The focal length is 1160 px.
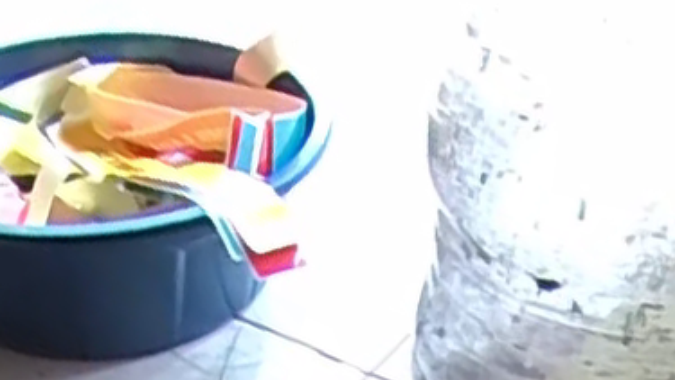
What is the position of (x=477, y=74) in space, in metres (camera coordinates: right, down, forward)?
(0.073, -0.059, 0.599)

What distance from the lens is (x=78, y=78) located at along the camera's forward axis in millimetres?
1021

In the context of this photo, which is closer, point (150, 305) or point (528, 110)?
point (528, 110)

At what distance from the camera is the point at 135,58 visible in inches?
41.47

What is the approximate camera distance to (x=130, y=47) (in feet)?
3.456

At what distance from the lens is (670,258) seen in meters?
0.569

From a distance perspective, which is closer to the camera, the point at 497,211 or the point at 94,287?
the point at 497,211

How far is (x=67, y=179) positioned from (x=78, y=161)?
0.102 ft

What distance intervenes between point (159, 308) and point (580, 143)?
388mm

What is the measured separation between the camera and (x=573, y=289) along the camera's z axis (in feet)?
1.959

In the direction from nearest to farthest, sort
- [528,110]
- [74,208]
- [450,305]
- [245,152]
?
[528,110] < [450,305] < [245,152] < [74,208]

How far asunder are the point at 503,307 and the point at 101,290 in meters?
0.307

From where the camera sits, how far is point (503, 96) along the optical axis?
22.98 inches

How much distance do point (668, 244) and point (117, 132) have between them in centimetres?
58.7

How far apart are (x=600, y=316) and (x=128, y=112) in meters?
0.540

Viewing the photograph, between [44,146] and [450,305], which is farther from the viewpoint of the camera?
[44,146]

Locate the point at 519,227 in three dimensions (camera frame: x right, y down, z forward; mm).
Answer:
(93, 19, 592)

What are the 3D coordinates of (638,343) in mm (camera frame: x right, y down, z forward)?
(157, 80, 603)

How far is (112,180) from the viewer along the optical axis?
92.4 centimetres

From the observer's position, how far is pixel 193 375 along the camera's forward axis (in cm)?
84.4

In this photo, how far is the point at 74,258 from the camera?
2.546 feet

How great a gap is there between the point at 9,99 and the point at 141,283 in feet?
0.961

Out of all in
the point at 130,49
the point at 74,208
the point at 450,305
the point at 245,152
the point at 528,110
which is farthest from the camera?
the point at 130,49
